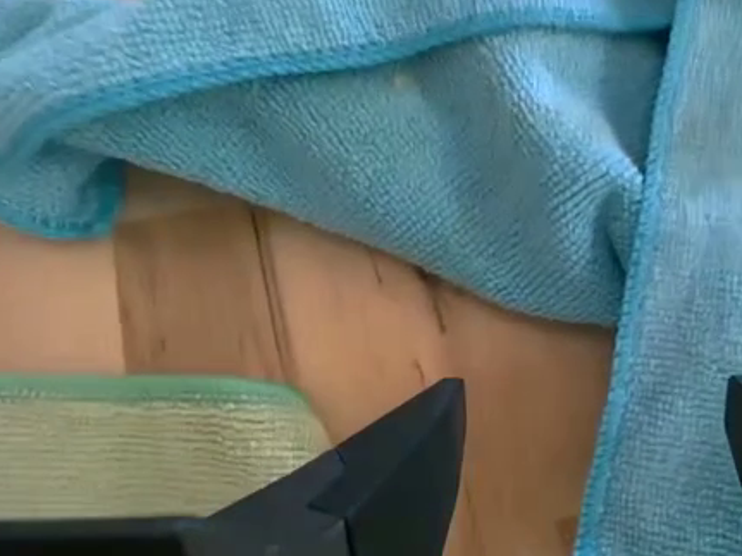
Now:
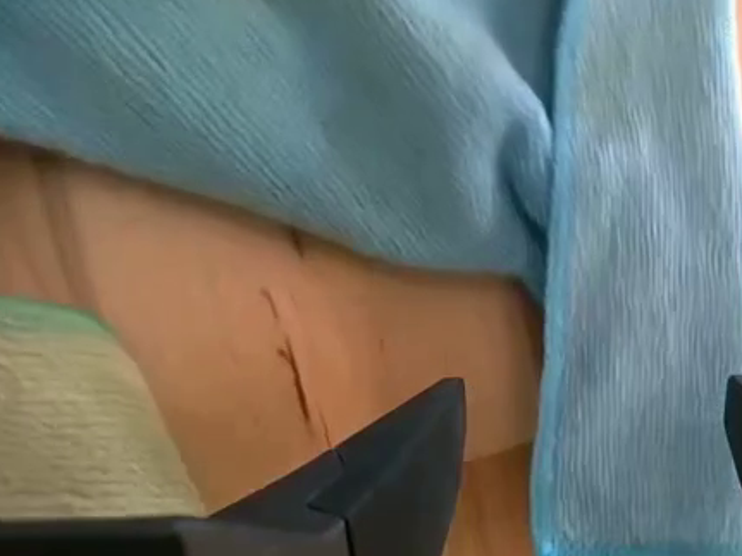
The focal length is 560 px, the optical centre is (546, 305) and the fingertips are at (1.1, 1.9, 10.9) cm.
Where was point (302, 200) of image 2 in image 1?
[438, 253]
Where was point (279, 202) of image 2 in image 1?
[422, 254]
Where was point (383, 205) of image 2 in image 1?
[500, 258]
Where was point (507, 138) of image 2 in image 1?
[604, 200]
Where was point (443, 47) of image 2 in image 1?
[552, 128]
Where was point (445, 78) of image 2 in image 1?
[552, 153]
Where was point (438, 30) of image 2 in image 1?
[550, 114]
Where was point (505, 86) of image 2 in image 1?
[604, 157]
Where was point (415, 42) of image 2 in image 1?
[530, 125]
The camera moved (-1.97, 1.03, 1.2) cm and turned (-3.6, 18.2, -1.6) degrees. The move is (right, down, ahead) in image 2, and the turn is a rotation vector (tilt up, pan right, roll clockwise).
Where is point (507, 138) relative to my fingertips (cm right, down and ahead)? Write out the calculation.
In image 1: (604, 200)
Lens distortion: small
Corrected for the turn = (604, 200) rotated by (3.6, -18.2, 1.6) degrees = (427, 160)
Disparity in x = 427 - 507 = -80 px
Pixels from centre = 427 - 546 = -119 px
Depth = (focal length * move right - pixels from centre * move ahead) / disparity = (560 * (-1.97) - (-119) * 1.2) / (-80) = (-1103.2 - (-142.8)) / (-80) = -960.4 / (-80) = 12.0 cm
Right of the camera = (x - centre x) * depth / focal length = (507 - 546) * 12.0 / 560 = -0.8 cm
Down from the camera = (y - centre y) * depth / focal length = (138 - 305) * 12.0 / 560 = -3.6 cm
From the fingertips = (right, down, depth) - fingertips = (-0.8, -3.6, 12.0) - (1.1, 1.9, 10.9) = (-1.9, -5.5, 1.1) cm
Between the fingers? no
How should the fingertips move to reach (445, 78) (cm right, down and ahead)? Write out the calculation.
In image 1: (552, 153)
Lens distortion: small
Corrected for the turn = (552, 153) rotated by (3.6, -18.2, 1.6) degrees = (372, 103)
Disparity in x = 372 - 445 = -73 px
Pixels from centre = 372 - 546 = -174 px
Depth = (focal length * move right - pixels from centre * move ahead) / disparity = (560 * (-1.97) - (-174) * 1.2) / (-73) = (-1103.2 - (-208.8)) / (-73) = -894.4 / (-73) = 12.3 cm
Right of the camera = (x - centre x) * depth / focal length = (445 - 546) * 12.3 / 560 = -2.2 cm
Down from the camera = (y - centre y) * depth / focal length = (78 - 305) * 12.3 / 560 = -5.0 cm
From the fingertips = (right, down, depth) - fingertips = (-2.2, -5.0, 12.3) - (1.1, 1.9, 10.9) = (-3.3, -6.9, 1.4) cm
Between the fingers? no
